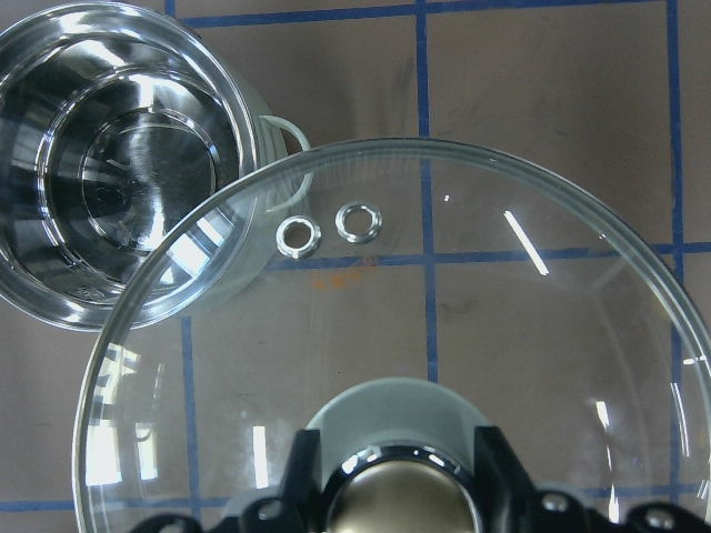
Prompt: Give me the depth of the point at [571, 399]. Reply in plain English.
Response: Roughly 43 cm from the viewpoint.

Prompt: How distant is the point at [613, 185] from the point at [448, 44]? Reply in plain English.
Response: The distance is about 21 cm.

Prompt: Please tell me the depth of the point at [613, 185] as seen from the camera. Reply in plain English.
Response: 49 cm or so.

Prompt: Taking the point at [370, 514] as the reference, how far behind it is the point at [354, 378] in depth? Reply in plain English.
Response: Something like 29 cm.

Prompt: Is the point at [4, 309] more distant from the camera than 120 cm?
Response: Nope.

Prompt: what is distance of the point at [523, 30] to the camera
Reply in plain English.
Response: Roughly 48 cm.

